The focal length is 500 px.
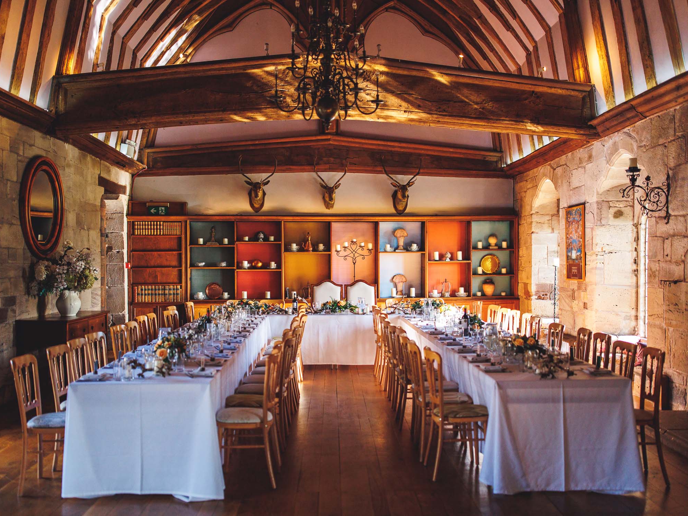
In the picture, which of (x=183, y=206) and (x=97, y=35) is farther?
(x=183, y=206)

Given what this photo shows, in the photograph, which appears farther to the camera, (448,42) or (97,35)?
(448,42)

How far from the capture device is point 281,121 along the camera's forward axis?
972 cm

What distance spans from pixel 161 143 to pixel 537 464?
29.1 feet

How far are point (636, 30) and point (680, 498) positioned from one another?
4.67m

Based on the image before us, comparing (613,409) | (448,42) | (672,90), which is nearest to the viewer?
(613,409)

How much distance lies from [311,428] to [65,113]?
484 cm

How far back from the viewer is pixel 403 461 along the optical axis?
13.8 feet

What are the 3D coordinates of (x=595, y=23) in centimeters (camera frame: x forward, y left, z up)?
(598, -300, 280)

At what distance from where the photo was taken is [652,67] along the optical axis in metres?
5.39

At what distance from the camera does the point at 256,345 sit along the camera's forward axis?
6615 mm

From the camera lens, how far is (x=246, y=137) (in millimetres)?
9862

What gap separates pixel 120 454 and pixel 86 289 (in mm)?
4102

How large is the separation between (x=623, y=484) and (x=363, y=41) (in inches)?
168

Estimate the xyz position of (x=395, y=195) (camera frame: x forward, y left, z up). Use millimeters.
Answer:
(10124, -1030, 1260)

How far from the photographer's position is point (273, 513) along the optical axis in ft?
10.9

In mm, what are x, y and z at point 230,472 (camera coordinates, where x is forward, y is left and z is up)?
(3990, 904, -1705)

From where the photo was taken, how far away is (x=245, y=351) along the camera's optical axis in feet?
18.2

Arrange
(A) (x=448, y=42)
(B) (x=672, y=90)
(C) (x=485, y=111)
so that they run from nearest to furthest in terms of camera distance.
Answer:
(B) (x=672, y=90), (C) (x=485, y=111), (A) (x=448, y=42)

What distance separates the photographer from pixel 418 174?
10.1 m

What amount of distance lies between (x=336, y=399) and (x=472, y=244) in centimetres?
547

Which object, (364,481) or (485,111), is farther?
(485,111)

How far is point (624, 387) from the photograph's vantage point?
3.62 meters
